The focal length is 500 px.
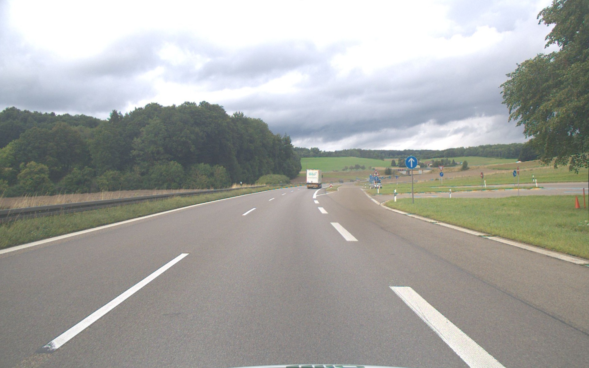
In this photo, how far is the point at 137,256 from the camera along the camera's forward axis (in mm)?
9756

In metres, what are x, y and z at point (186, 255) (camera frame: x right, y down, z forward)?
(-2.27, 1.43, 9.97)

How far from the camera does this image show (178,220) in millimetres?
18391

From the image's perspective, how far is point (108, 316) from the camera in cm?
554

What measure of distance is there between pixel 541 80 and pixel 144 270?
68.7 feet

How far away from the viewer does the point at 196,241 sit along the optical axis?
40.5 ft

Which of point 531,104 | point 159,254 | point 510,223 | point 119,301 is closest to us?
point 119,301

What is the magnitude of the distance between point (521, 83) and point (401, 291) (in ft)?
61.3

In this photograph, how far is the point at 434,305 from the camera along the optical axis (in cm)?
617

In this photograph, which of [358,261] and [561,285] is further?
[358,261]

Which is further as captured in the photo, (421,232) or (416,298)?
(421,232)

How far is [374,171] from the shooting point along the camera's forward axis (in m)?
76.3

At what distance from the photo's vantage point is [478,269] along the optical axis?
29.1 ft

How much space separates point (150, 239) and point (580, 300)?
961 centimetres

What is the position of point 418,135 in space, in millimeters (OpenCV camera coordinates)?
(7267, -2650, 30153)

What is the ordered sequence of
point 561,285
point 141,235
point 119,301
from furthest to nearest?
point 141,235 → point 561,285 → point 119,301

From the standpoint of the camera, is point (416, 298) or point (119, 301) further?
point (416, 298)

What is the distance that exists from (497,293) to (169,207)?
826 inches

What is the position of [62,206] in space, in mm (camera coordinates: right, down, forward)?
(-7186, 734, 15007)

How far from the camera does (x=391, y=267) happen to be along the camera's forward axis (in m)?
8.91

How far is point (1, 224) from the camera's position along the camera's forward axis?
12142 millimetres

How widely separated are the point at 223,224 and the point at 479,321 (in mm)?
12642

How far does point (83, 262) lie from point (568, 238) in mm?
10733
